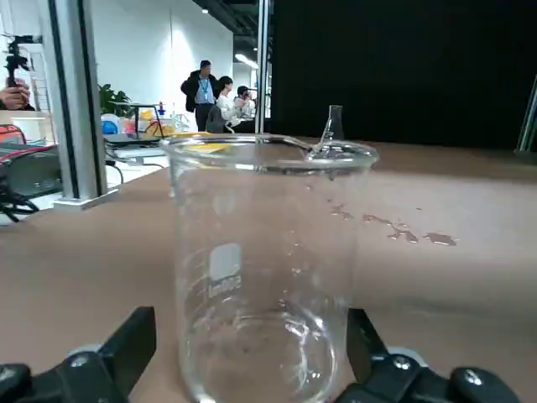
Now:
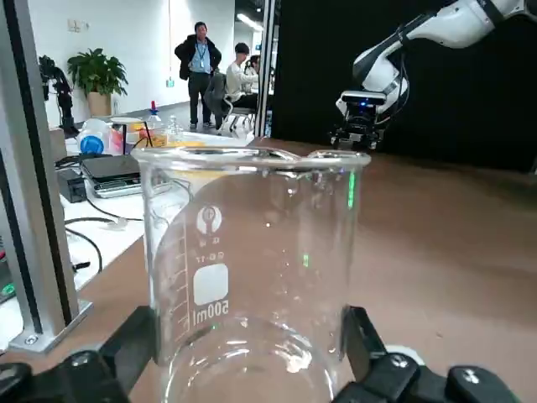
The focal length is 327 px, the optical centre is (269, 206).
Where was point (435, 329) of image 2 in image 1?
[417, 208]
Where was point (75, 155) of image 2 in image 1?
hidden
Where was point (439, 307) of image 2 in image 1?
[421, 201]
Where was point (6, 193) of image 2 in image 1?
[60, 61]
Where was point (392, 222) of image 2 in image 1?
[382, 169]
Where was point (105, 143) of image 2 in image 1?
[119, 128]
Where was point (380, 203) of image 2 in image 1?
hidden
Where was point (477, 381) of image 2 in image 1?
on the gripper
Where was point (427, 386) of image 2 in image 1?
on the gripper
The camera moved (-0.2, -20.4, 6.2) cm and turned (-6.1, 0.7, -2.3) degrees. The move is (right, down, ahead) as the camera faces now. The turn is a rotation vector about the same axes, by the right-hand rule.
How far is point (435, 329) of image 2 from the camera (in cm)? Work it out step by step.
In image 1: (417, 208)
Lens distortion: small
With the camera's turn undone = (417, 208) rotated by (6.1, -0.7, 2.3) degrees = (413, 179)
Shift in y = 179 - 329 = -150 px
Pixels from centre = 179 - 206 = -27 px
Depth = (focal length * move down - pixels from centre * move ahead) / shift = (327 * (-20.4) - (-27) * 6.2) / (-150) = (-6670.8 - (-167.4)) / (-150) = -6503.4 / (-150) = 43.4 cm
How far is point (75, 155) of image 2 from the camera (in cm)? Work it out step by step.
In image 1: hidden, so can't triangulate
Estimated depth: about 97.2 cm
